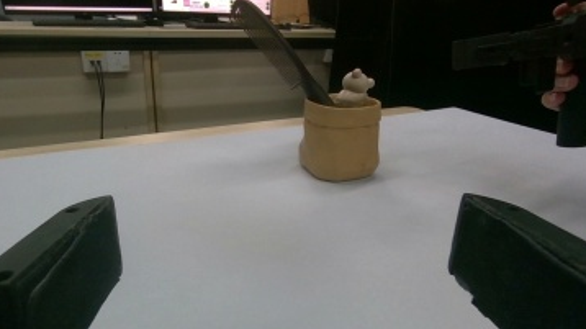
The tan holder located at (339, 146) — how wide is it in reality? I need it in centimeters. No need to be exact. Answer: Just about 7 centimeters.
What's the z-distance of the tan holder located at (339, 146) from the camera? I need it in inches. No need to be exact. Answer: It's about 14 inches away.
